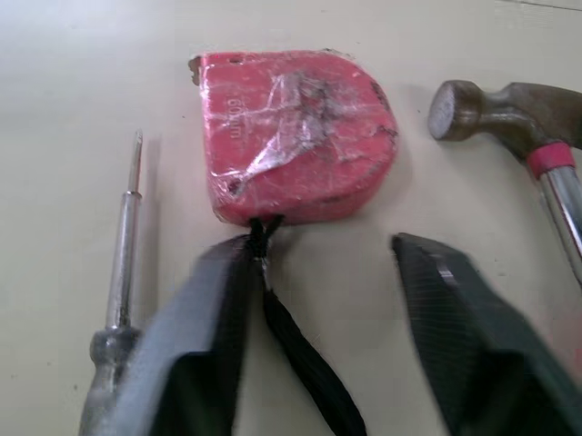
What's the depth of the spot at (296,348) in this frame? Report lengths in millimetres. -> About 89 mm.
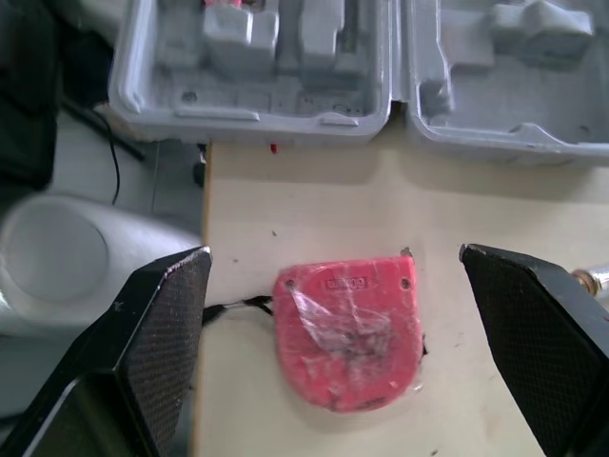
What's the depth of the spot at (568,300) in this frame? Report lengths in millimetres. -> About 66 mm.
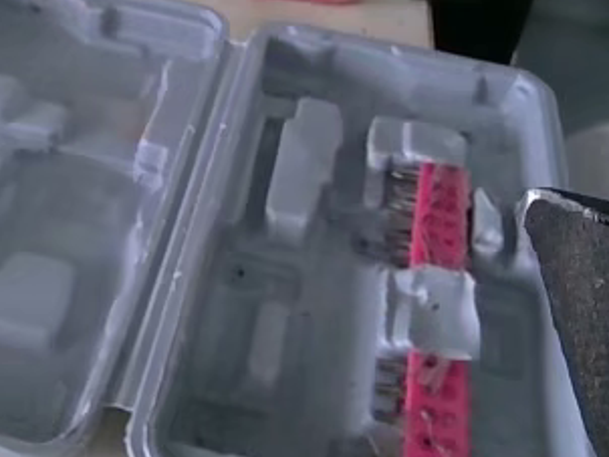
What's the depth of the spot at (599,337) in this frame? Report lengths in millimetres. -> About 92 mm.
